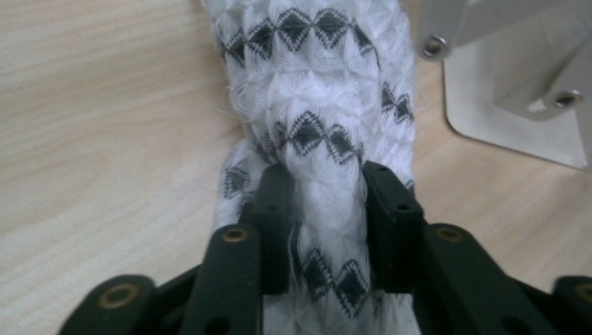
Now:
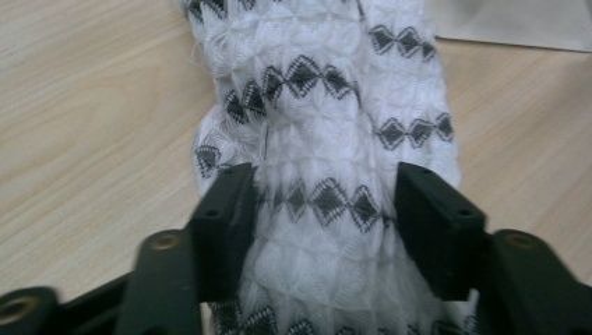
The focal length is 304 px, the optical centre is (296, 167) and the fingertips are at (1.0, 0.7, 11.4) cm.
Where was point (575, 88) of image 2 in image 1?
[564, 202]
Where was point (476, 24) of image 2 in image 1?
[492, 126]
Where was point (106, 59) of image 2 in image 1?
[124, 100]
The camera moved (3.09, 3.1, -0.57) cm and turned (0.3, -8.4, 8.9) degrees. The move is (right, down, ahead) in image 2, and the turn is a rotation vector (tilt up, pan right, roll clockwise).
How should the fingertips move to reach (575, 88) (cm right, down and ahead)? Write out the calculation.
In image 1: (564, 202)
Lens distortion: small
With the camera's turn undone = (564, 202) rotated by (-0.3, 8.4, -8.9) degrees = (659, 157)
Disparity in x = 659 - 575 = 84 px
Pixels from centre = 659 - 296 = 363 px
Depth = (focal length · move right - pixels from centre · move ahead) / disparity = (304 · 3.09 - 363 · (-0.57)) / 84 = (939.36 - (-206.91)) / 84 = 1146.27 / 84 = 13.6 cm
Right of the camera = (x - centre x) · depth / focal length = (575 - 296) · 13.6 / 304 = 12.5 cm
Down from the camera = (y - centre y) · depth / focal length = (88 - 167) · 13.6 / 304 = -3.5 cm
From the fingertips = (right, down, depth) - fingertips = (12.5, -3.5, 13.6) - (1.0, 0.7, 11.4) = (11.5, -4.2, 2.2) cm
Would the fingertips close on that exact spot? no
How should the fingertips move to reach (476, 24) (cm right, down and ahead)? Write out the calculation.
In image 1: (492, 126)
Lens distortion: small
With the camera's turn undone = (492, 126) rotated by (-0.3, 8.4, -8.9) degrees = (552, 86)
Disparity in x = 552 - 476 = 76 px
Pixels from centre = 552 - 296 = 256 px
Depth = (focal length · move right - pixels from centre · move ahead) / disparity = (304 · 3.09 - 256 · (-0.57)) / 76 = (939.36 - (-145.92)) / 76 = 1085.28 / 76 = 14.3 cm
Right of the camera ≈ 8.6 cm
Down from the camera ≈ -6.8 cm
From the fingertips = (right, down, depth) - fingertips = (8.6, -6.8, 14.3) - (1.0, 0.7, 11.4) = (7.6, -7.5, 2.9) cm
Would the fingertips close on that exact spot? no
